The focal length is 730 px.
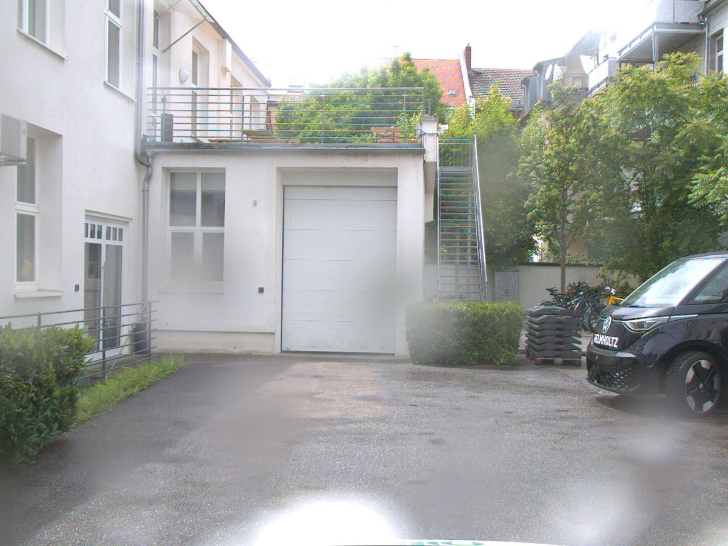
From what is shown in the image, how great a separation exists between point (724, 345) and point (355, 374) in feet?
16.8

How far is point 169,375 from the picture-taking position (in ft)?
35.0

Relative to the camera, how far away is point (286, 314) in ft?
51.1

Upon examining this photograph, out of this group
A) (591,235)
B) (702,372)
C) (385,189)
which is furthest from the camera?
(591,235)

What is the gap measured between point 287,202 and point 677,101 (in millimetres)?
11884

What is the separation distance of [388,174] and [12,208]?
7367mm

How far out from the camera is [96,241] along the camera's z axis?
43.8ft

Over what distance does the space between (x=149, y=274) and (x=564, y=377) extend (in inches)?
335

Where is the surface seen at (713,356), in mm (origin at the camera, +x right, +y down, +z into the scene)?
(3991, 908, 8274)

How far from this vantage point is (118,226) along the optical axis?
14.4m

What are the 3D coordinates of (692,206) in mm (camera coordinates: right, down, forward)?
(9373, -1796, 20670)

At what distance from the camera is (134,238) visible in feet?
48.7

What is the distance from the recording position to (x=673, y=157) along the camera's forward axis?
19846 millimetres

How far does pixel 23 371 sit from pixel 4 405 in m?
0.35

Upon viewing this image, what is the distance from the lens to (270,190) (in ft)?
49.0

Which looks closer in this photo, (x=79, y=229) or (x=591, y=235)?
(x=79, y=229)

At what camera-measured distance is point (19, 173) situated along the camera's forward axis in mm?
12296

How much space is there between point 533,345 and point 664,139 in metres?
10.5

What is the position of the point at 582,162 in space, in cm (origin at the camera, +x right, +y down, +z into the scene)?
(617, -298, 2059)

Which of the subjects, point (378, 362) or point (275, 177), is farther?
point (275, 177)

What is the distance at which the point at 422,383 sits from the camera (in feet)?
33.5

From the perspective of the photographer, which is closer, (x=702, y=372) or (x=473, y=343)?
(x=702, y=372)

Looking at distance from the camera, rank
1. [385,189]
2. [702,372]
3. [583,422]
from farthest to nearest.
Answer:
[385,189]
[702,372]
[583,422]
